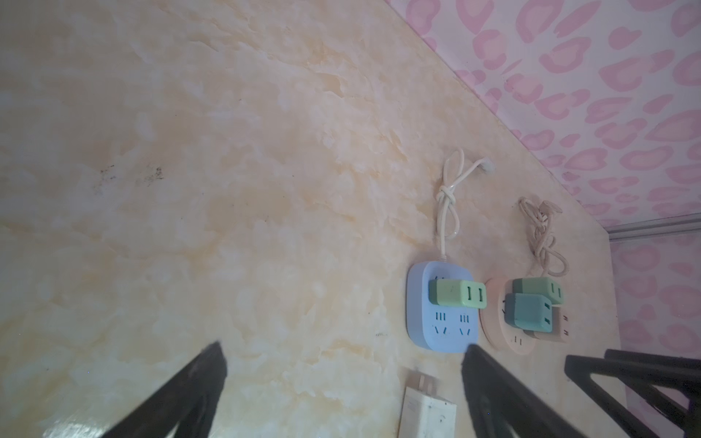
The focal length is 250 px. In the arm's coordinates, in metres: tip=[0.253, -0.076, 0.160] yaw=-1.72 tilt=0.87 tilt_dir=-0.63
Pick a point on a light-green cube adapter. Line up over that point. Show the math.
Light-green cube adapter: at (449, 292)
Going straight down, the gripper lands at: (257, 322)
Error right in the image ≈ 0.184 m
Error up in the image ≈ 0.023 m
Image right, in the arm's axes = (cos(yaw), sin(yaw)) = (cos(-1.72), sin(-1.72)) = (-0.149, -0.989)
Image up, in the arm's axes = (-sin(yaw), cos(yaw)) = (0.989, -0.149)
Move = error right × image right + error up × image up = 0.184 × (-0.149, -0.989) + 0.023 × (0.989, -0.149) = (-0.005, -0.185) m
Target = tip + move = (0.253, -0.076) + (-0.005, -0.185) = (0.248, -0.261) m
Length of the move = √((-0.005)² + (-0.185)²) = 0.185 m
Lined up already (within 0.02 m)? 0.185 ≥ 0.02, so no
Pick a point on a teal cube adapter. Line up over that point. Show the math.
Teal cube adapter: at (527, 307)
Going straight down, the gripper lands at: (257, 322)
Error right in the image ≈ 0.337 m
Error up in the image ≈ 0.003 m
Image right, in the arm's axes = (cos(yaw), sin(yaw)) = (cos(-1.72), sin(-1.72)) = (-0.149, -0.989)
Image up, in the arm's axes = (-sin(yaw), cos(yaw)) = (0.989, -0.149)
Move = error right × image right + error up × image up = 0.337 × (-0.149, -0.989) + 0.003 × (0.989, -0.149) = (-0.047, -0.334) m
Target = tip + move = (0.253, -0.076) + (-0.047, -0.334) = (0.206, -0.410) m
Length of the move = √((-0.047)² + (-0.334)²) = 0.337 m
Lined up already (within 0.02 m)? 0.337 ≥ 0.02, so no
